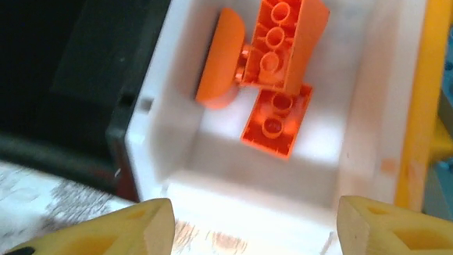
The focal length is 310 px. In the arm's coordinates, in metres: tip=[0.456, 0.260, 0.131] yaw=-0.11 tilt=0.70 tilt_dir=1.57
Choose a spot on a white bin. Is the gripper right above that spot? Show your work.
White bin: at (375, 17)
Going straight down, the gripper lands at: (267, 194)
Error right in the image ≈ 0.072 m
Error up in the image ≈ 0.107 m
Image right, in the arm's axes = (cos(yaw), sin(yaw)) = (cos(-0.11), sin(-0.11)) = (0.994, -0.110)
Image up, in the arm's axes = (-sin(yaw), cos(yaw)) = (0.110, 0.994)
Move = error right · image right + error up · image up = 0.072 · (0.994, -0.110) + 0.107 · (0.110, 0.994) = (0.083, 0.098) m
New position = tip + move = (0.456, 0.260) + (0.083, 0.098) = (0.539, 0.358) m
Length of the move = √(0.083² + 0.098²) = 0.128 m
Lined up (within 0.02 m)? 0.128 ≥ 0.02, so no
